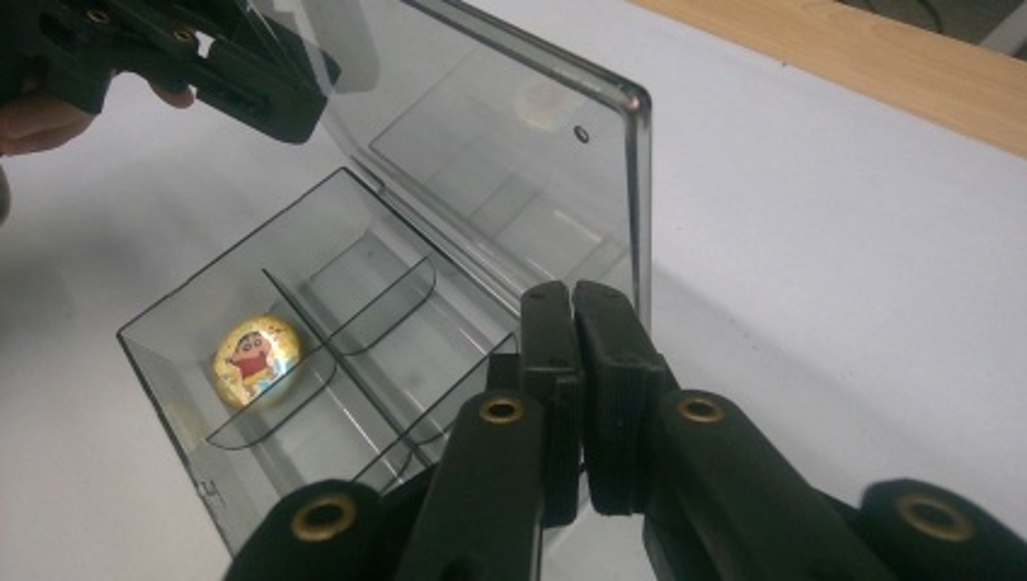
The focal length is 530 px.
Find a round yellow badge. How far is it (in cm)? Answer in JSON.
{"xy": [257, 354], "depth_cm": 24.4}
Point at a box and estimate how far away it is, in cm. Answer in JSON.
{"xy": [376, 250], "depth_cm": 28.2}
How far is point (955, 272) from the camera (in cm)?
22.4
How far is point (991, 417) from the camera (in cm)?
19.3
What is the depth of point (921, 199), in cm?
24.5
